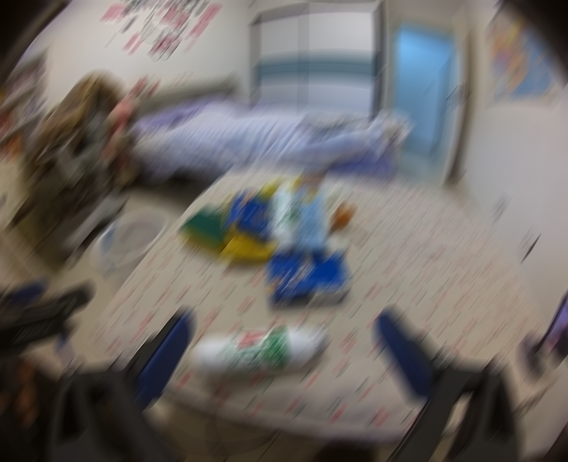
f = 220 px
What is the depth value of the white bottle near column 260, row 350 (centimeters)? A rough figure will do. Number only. 17
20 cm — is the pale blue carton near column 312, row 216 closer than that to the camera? No.
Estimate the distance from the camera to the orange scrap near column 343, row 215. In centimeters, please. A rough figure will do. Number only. 37
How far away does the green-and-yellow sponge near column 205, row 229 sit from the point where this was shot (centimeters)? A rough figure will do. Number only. 32
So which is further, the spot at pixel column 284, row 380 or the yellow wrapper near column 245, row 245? yellow wrapper near column 245, row 245
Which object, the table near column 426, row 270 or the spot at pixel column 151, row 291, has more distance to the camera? table near column 426, row 270
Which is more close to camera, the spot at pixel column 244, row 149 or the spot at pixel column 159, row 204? spot at pixel column 244, row 149
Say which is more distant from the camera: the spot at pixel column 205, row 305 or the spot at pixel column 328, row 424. spot at pixel column 205, row 305
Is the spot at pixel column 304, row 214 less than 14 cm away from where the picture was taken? No.
